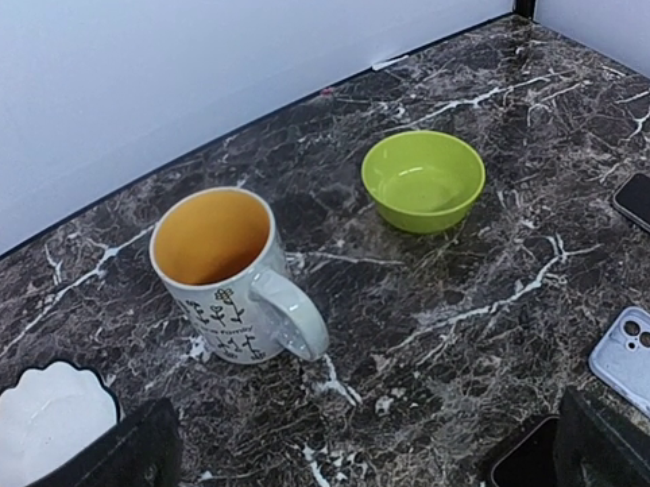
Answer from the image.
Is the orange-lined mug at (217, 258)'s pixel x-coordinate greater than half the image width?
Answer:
no
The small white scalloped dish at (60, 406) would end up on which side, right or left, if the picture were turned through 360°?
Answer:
left
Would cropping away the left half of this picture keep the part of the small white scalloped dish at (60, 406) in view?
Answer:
no
